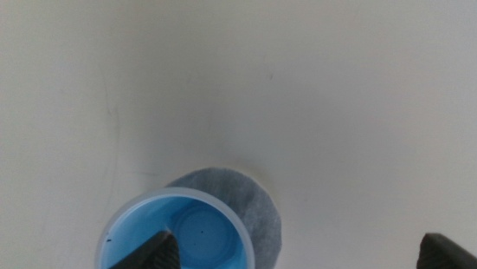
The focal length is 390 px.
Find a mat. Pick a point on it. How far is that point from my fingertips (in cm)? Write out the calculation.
Where the fingertips would meet: pixel (299, 259), depth ≈ 11.9 cm
Mat: pixel (261, 218), depth ≈ 25.8 cm
Ahead = object depth − fingertip depth = 25.8 − 11.9 = 13.9 cm
Right of the fingertips ≈ -1.7 cm
Down from the fingertips ≈ 1.0 cm
Distance = √(ahead² + right² + down²) = √(13.9² + (-1.7)² + 1.0²) = 14.0 cm
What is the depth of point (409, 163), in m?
0.266
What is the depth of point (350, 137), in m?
0.262
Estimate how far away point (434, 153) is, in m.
0.266
